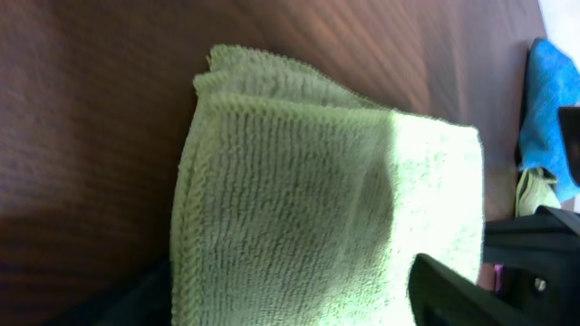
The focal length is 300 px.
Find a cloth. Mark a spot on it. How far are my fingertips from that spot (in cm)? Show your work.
Where the fingertips would meet: at (289, 267), depth ≈ 9.5 cm
Cloth: at (553, 77), depth ≈ 37.1 cm
Ahead = object depth − fingertip depth = 37.1 − 9.5 = 27.6 cm
Right of the fingertips ≈ 33.3 cm
Down from the fingertips ≈ -14.4 cm
Straight-line distance = √(ahead² + right² + down²) = √(27.6² + 33.3² + (-14.4)²) = 45.6 cm
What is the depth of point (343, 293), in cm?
11.3
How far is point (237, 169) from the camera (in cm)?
9.0
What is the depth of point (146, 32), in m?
0.088
